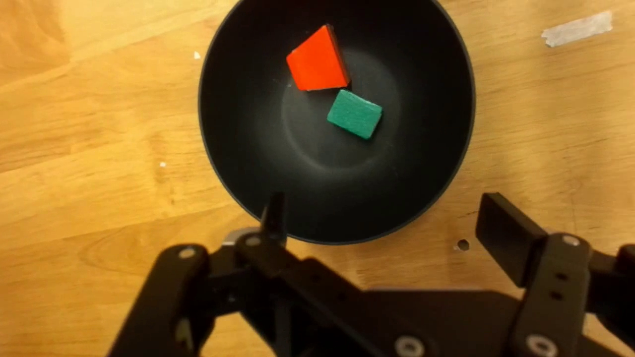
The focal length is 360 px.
How far off is the green block at (x=354, y=114) from whoever took this picture? Tell me briefly.
24.5 centimeters.

How far does the camera sit from the spot at pixel (x=426, y=321)? Tell me briefly.
Approximately 8.3 centimeters.

Tell me the distance from the viewpoint to the black bowl at (x=247, y=144). Tell me briefly.
I'd estimate 26.8 centimeters.

What's the z-distance of the spot at pixel (x=140, y=114) from the camera? Tell me briefly.
I'd estimate 31.3 centimeters.

How far is the orange block at (x=318, y=62) from me, looking through this camera? Tell me briefly.
23.7 centimeters.

Need the closer of the spot at pixel (x=25, y=334) and the spot at pixel (x=398, y=82) to the camera. Tell me briefly.
Should be the spot at pixel (x=398, y=82).

Which of these is closer to the viewer: the spot at pixel (x=102, y=197) or the whitish tape scrap at (x=578, y=29)? Tell me briefly.
It's the whitish tape scrap at (x=578, y=29).

Straight-line distance, the spot at pixel (x=398, y=82) to the black bowl at (x=247, y=144)? Tell me briefly.
About 11.9 centimeters, straight-line.

